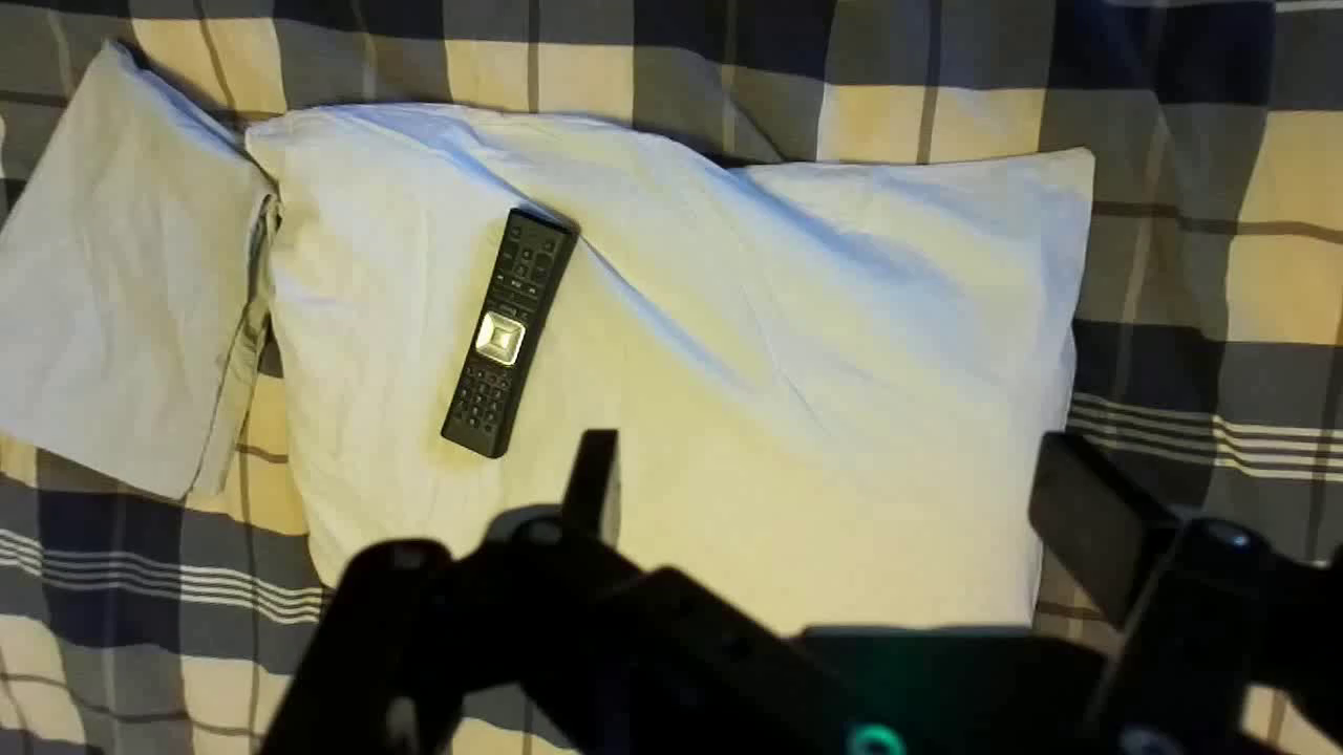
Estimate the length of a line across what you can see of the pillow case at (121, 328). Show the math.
Physical span ≈ 37.8 cm
Opposite edges: (90, 468), (177, 89)
Span in the image = √((177 - 90)² + (468 - 89)²) = 389 px
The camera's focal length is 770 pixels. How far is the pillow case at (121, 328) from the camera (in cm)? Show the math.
Distance from the camera = focal length × physical span / span in the image = 770 × 37.8 / 389 = 74.8 cm
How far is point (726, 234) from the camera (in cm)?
54.2
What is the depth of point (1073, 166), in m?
0.51
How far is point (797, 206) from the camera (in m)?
0.55
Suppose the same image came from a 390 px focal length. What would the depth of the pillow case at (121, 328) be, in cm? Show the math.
Distance from the camera = focal length × physical span / span in the image = 390 × 37.8 / 389 = 37.9 cm
